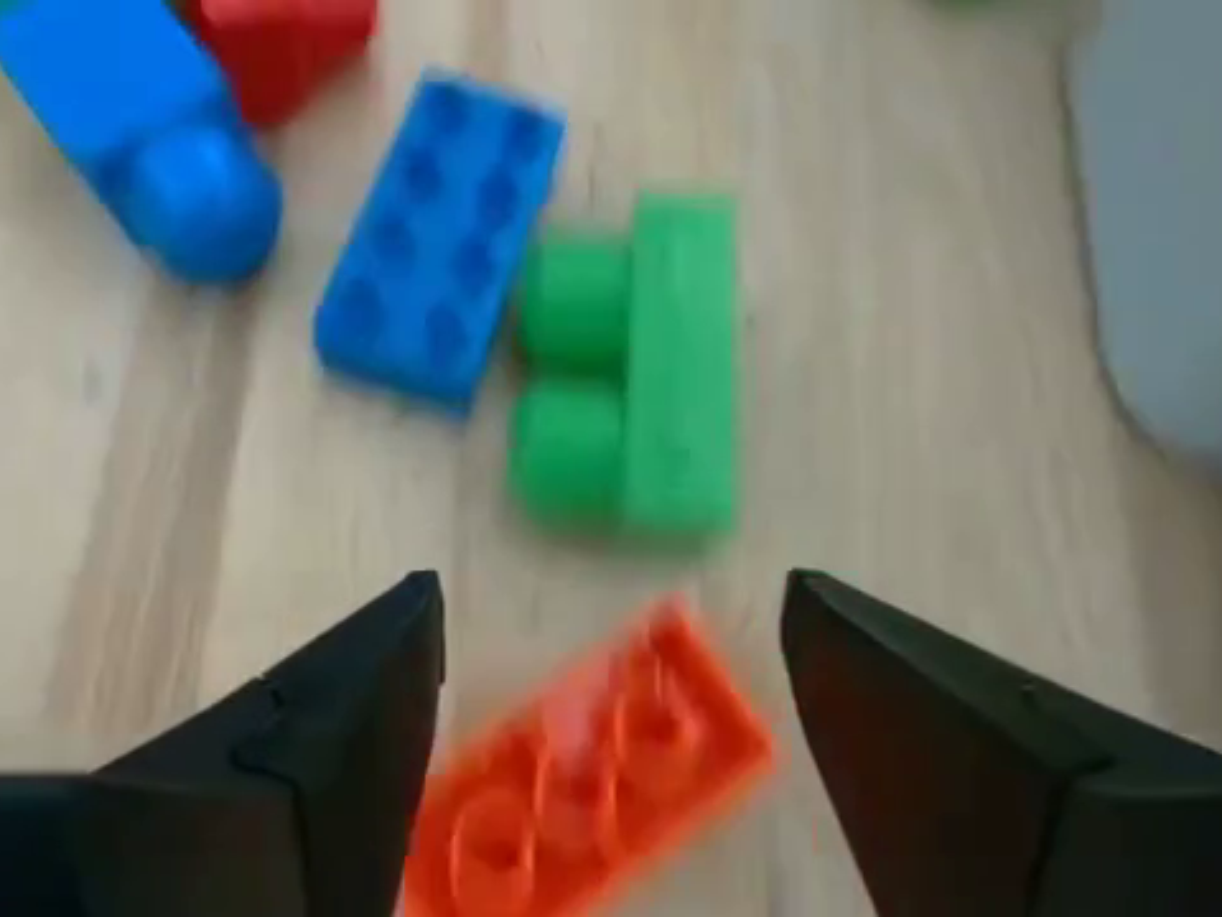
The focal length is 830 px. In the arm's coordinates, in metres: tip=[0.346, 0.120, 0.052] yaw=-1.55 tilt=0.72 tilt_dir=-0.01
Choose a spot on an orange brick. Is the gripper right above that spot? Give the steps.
Orange brick: at (581, 762)
Spot straight below the gripper: (580, 655)
Error right in the picture ≈ 0.000 m
Error up in the picture ≈ -0.019 m
Picture right, in the arm's axes = (cos(yaw), sin(yaw)) = (cos(-1.55), sin(-1.55)) = (0.021, -1.000)
Picture up, in the arm's axes = (-sin(yaw), cos(yaw)) = (1.000, 0.021)
Move = error right × picture right + error up × picture up = 0.000 × (0.021, -1.000) + (-0.019) × (1.000, 0.021) = (-0.019, 0.000) m
New position = tip + move = (0.346, 0.120) + (-0.019, 0.000) = (0.327, 0.120) m
Distance to move = √((-0.019)² + 0.000²) = 0.019 m
Lined up (within 0.02 m)? 0.019 < 0.02, so yes
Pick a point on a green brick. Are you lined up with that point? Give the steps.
Green brick: at (635, 362)
Spot straight below the gripper: (580, 655)
Error right in the picture ≈ 0.008 m
Error up in the picture ≈ 0.046 m
Picture right, in the arm's axes = (cos(yaw), sin(yaw)) = (cos(-1.55), sin(-1.55)) = (0.021, -1.000)
Picture up, in the arm's axes = (-sin(yaw), cos(yaw)) = (1.000, 0.021)
Move = error right × picture right + error up × picture up = 0.008 × (0.021, -1.000) + 0.046 × (1.000, 0.021) = (0.046, -0.007) m
New position = tip + move = (0.346, 0.120) + (0.046, -0.007) = (0.392, 0.113) m
Distance to move = √(0.046² + (-0.007)²) = 0.047 m
Lined up (within 0.02 m)? 0.047 ≥ 0.02, so no
